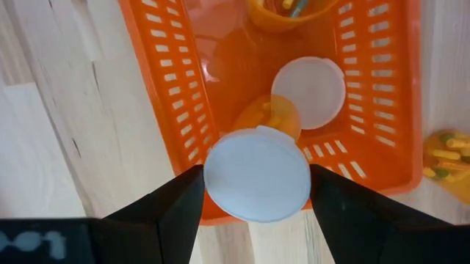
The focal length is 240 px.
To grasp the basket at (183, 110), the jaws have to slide left.
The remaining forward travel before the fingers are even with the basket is 23 mm.
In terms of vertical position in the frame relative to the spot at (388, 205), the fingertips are further up.
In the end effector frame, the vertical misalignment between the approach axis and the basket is 25 mm up.
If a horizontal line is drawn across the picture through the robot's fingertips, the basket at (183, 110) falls above it.
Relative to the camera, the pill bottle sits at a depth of 91 mm.
